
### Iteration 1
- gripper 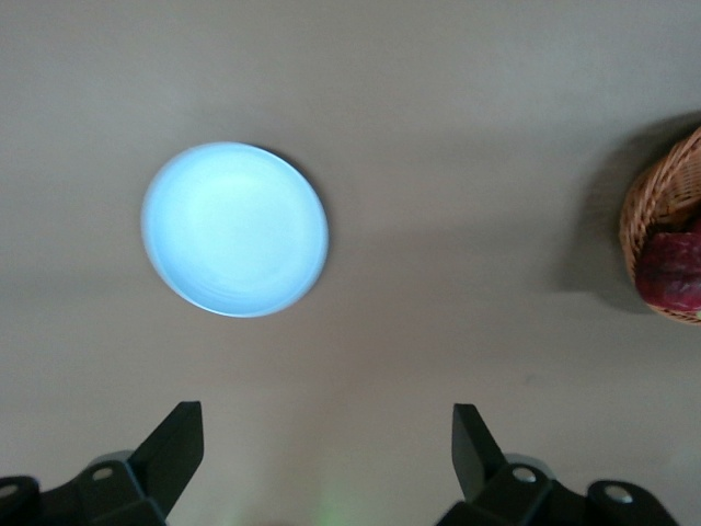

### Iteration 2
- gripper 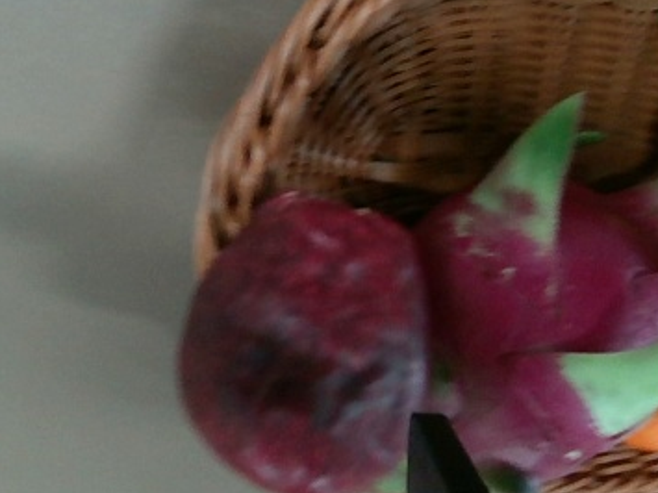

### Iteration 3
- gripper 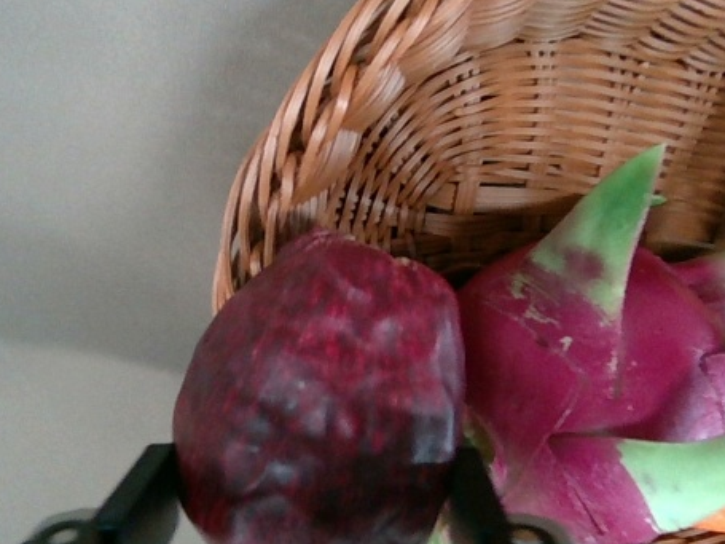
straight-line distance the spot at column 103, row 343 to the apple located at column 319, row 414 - 0.146 meters
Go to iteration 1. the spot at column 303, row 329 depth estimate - 0.545 meters
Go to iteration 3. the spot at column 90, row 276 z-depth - 0.228 meters
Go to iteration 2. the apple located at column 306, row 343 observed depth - 0.181 meters
